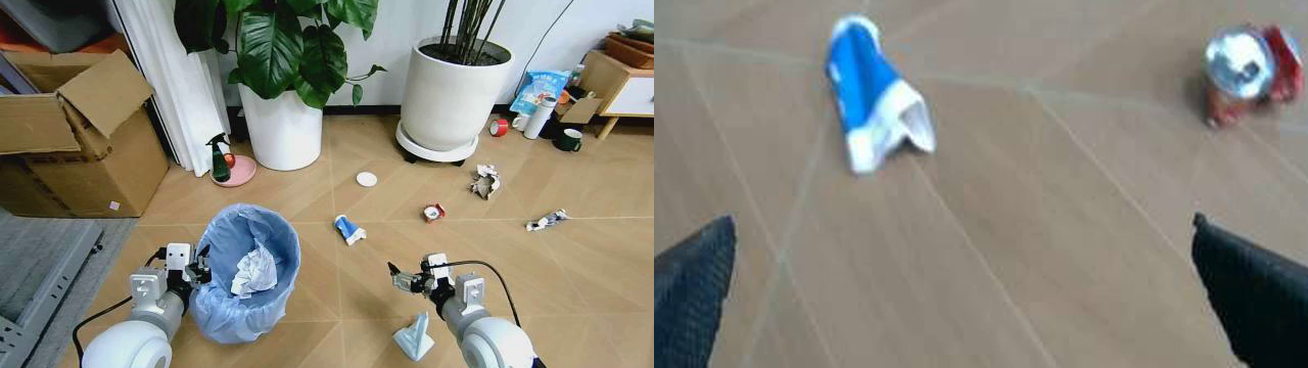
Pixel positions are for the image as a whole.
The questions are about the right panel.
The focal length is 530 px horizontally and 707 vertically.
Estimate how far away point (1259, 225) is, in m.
0.46
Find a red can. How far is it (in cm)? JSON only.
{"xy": [1249, 73], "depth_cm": 47.1}
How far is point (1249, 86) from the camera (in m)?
0.47
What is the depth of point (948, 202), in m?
0.49
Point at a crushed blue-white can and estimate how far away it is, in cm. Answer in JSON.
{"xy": [875, 111], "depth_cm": 46.9}
